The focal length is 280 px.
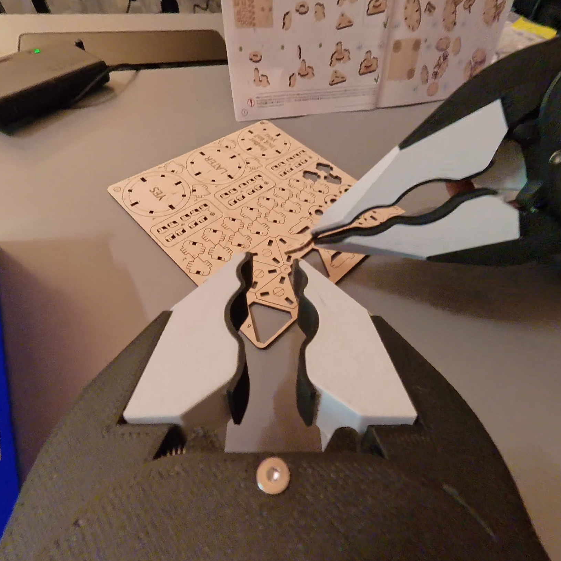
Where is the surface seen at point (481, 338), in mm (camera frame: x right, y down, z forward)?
(141, 41, 196)

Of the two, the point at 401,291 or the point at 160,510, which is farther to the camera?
the point at 401,291

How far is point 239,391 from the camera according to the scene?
0.069 meters

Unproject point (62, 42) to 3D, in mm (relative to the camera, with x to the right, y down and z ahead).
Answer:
(-235, -254, 301)

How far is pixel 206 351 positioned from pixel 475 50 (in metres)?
0.499

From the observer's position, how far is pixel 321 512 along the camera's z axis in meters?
0.045

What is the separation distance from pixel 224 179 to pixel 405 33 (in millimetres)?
269

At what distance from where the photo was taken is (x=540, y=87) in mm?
115

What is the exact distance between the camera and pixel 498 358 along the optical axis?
0.190 metres

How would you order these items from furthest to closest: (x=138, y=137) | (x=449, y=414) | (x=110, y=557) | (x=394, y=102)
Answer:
1. (x=394, y=102)
2. (x=138, y=137)
3. (x=449, y=414)
4. (x=110, y=557)

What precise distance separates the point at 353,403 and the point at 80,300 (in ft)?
0.609

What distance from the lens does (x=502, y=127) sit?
122 millimetres

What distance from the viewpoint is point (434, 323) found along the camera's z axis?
19.9 cm

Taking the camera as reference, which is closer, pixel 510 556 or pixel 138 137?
pixel 510 556

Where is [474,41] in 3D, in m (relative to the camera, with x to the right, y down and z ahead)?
(0.241, -0.296, 0.356)

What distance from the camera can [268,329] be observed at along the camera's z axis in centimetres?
18.1

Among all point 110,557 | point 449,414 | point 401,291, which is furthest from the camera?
point 401,291

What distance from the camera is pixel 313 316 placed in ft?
0.328

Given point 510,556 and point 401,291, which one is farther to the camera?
point 401,291

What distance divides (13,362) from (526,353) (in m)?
0.323

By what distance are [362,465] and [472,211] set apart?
5.35 inches

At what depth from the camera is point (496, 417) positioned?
0.168m

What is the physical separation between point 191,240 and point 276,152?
0.447 feet
